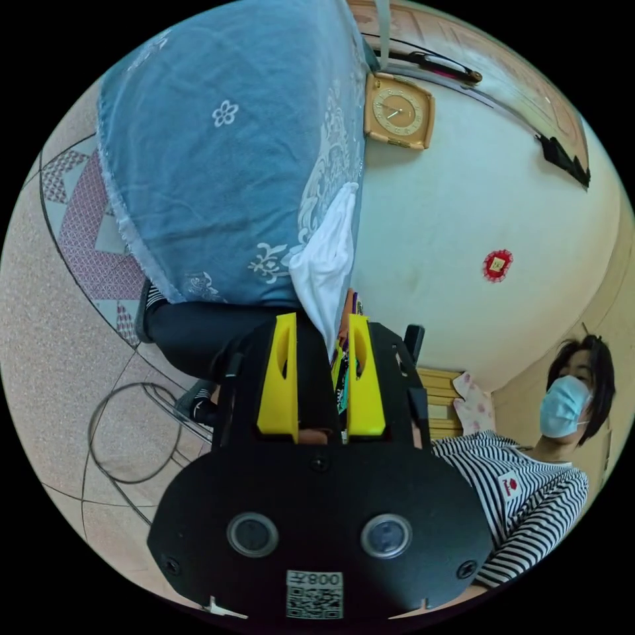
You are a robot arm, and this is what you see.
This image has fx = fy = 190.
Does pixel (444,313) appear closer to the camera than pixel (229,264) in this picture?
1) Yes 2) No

2) No

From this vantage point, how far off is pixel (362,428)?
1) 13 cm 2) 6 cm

2) 6 cm

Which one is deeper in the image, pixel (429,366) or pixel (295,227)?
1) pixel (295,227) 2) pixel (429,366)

2) pixel (429,366)

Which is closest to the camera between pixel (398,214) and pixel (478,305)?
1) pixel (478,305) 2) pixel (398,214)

2) pixel (398,214)

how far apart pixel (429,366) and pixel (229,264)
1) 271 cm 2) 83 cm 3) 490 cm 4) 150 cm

1) 271 cm

